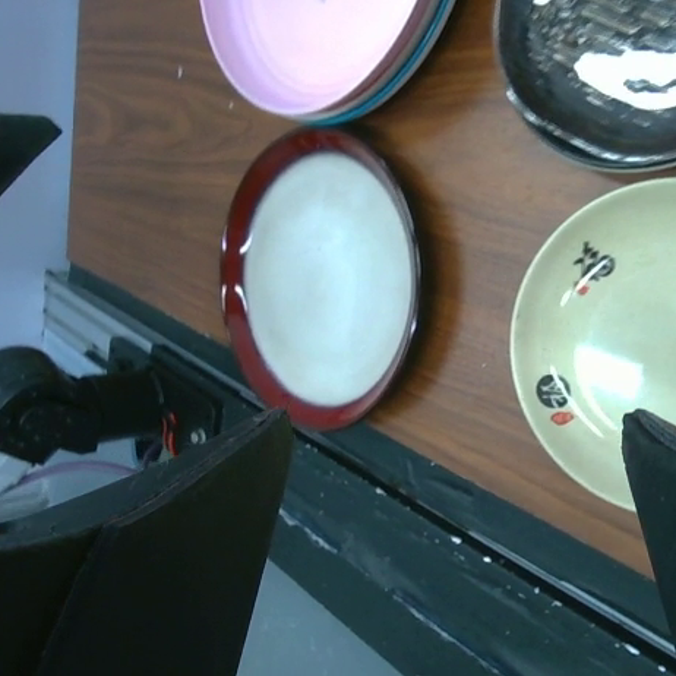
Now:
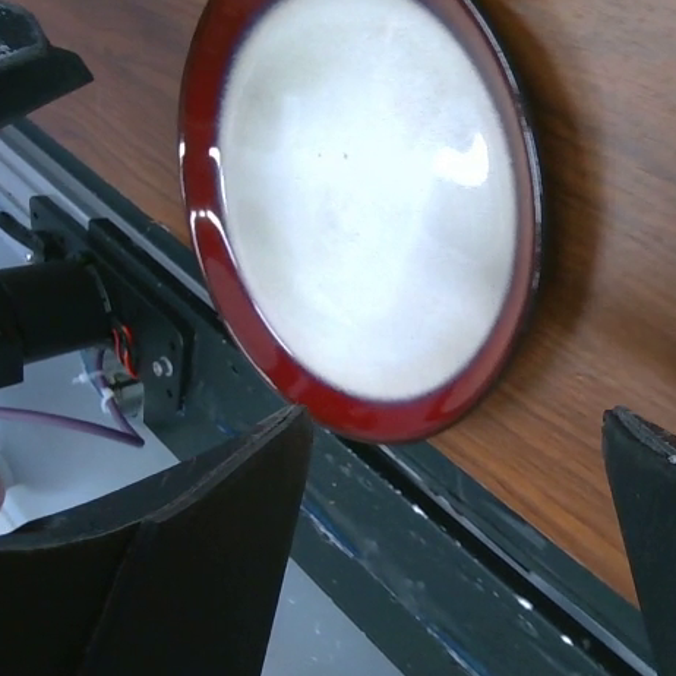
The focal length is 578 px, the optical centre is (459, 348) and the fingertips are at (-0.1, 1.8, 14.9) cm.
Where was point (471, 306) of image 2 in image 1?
[393, 318]
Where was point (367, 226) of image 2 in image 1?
[331, 289]
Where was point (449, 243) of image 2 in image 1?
[378, 286]
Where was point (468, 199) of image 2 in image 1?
[385, 257]
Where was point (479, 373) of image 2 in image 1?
[397, 359]
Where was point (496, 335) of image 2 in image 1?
[406, 331]
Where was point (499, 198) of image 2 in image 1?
[400, 252]
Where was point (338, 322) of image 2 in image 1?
[317, 356]
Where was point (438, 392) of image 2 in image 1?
[378, 383]
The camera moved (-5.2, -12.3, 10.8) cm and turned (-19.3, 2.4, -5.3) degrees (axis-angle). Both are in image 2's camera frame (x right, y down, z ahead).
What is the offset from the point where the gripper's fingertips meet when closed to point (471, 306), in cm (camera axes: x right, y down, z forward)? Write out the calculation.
Same point in image 1: (393, 318)
Lens distortion: small
Without the rotation = (393, 318) rotated by (19.3, -2.4, 5.3) degrees = (375, 103)
Parallax in y = 103 - 306 = -203 px
Pixels from centre = 103 - 348 = -245 px
Depth = (focal length * move down - pixels from centre * move ahead) / parallax = (578 * (-12.3) - (-245) * 10.8) / (-203) = (-7109.4 - (-2646)) / (-203) = -4463.4 / (-203) = 22.0 cm
Right of the camera = (x - centre x) * depth / focal length = (471 - 459) * 22.0 / 578 = 0.5 cm
Down from the camera = (y - centre y) * depth / focal length = (306 - 348) * 22.0 / 578 = -1.6 cm
From the fingertips = (right, down, depth) - fingertips = (0.5, -1.6, 22.0) - (-0.1, 1.8, 14.9) = (0.6, -3.4, 7.1) cm
Would the fingertips close on that exact spot? no
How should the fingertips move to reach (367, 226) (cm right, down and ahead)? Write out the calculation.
Same point in image 1: (331, 289)
Lens distortion: small
Without the rotation = (331, 289) rotated by (19.3, -2.4, 5.3) degrees = (307, 60)
Parallax in y = 60 - 226 = -166 px
Pixels from centre = 60 - 348 = -288 px
Depth = (focal length * move down - pixels from centre * move ahead) / parallax = (578 * (-12.3) - (-288) * 10.8) / (-166) = (-7109.4 - (-3110.4)) / (-166) = -3999 / (-166) = 24.1 cm
Right of the camera = (x - centre x) * depth / focal length = (367 - 459) * 24.1 / 578 = -3.8 cm
Down from the camera = (y - centre y) * depth / focal length = (226 - 348) * 24.1 / 578 = -5.1 cm
From the fingertips = (right, down, depth) - fingertips = (-3.8, -5.1, 24.1) - (-0.1, 1.8, 14.9) = (-3.7, -6.9, 9.2) cm
Would the fingertips close on that exact spot? no
